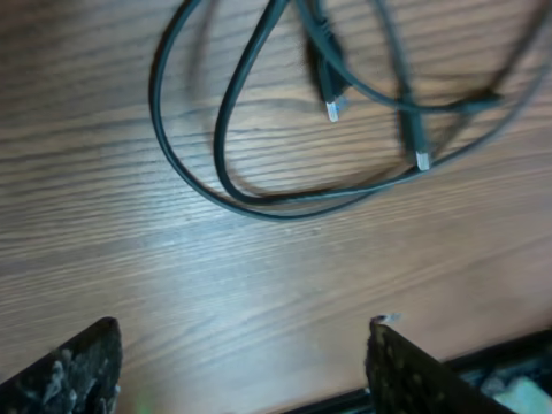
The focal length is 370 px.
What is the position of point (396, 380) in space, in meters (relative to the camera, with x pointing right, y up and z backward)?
(0.025, -0.036, -0.079)

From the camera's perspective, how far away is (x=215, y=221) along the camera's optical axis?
0.212 metres

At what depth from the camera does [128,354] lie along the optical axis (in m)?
0.262

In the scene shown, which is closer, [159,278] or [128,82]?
[128,82]

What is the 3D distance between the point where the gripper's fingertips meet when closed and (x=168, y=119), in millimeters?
111

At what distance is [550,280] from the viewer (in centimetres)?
40.8

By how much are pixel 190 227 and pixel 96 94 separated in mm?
87

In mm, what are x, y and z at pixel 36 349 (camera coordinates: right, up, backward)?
(-155, -92, -228)

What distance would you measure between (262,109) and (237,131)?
16mm

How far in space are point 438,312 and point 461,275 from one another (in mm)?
52

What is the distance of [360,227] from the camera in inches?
10.13

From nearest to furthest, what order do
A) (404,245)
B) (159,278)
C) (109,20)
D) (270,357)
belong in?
1. (109,20)
2. (159,278)
3. (404,245)
4. (270,357)

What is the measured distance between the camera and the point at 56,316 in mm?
217

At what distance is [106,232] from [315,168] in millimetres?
119

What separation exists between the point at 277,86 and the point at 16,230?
0.145 meters

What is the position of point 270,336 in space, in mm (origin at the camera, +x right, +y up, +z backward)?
(-5, -106, -306)

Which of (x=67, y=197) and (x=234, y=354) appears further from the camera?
(x=234, y=354)

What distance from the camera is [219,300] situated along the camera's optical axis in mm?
257

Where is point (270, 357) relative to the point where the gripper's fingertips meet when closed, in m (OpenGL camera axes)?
(0.003, -0.098, -0.233)

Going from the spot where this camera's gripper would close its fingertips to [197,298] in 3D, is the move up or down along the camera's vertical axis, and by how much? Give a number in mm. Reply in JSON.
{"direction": "down", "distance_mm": 28}

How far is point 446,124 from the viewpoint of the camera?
0.225m

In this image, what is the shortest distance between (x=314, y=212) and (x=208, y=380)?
188mm

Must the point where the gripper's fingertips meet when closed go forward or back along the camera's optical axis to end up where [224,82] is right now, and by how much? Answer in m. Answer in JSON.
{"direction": "forward", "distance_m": 0.070}

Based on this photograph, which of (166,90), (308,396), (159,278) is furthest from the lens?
(308,396)

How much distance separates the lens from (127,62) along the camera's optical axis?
146 millimetres

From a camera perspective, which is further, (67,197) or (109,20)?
(67,197)

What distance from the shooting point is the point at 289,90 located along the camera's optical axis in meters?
0.178
